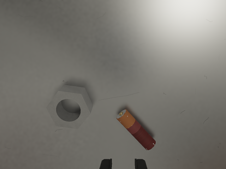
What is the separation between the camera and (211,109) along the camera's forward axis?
0.813 ft

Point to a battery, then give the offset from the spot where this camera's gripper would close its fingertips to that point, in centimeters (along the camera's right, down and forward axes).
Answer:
(136, 129), offset (1.8, -0.2, 9.2)

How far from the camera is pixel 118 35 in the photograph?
22.8cm

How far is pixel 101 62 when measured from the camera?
237mm

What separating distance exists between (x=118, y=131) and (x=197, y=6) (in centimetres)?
15.2

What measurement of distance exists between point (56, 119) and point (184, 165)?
0.512 feet

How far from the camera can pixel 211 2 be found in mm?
215

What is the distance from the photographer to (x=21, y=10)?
0.225 meters

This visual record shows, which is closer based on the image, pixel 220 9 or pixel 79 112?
pixel 220 9

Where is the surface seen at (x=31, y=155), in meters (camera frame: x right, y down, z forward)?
(-0.095, 0.083, 0.274)

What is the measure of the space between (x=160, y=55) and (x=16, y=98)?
0.521ft

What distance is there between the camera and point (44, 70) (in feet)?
0.795

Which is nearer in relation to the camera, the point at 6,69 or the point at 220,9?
the point at 220,9

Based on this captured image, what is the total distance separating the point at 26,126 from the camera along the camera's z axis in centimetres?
26.3

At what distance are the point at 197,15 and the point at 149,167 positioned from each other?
0.177 metres

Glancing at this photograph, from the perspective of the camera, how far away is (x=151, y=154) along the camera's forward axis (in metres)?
0.267

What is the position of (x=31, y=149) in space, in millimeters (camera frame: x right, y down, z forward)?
(-93, 75, 271)
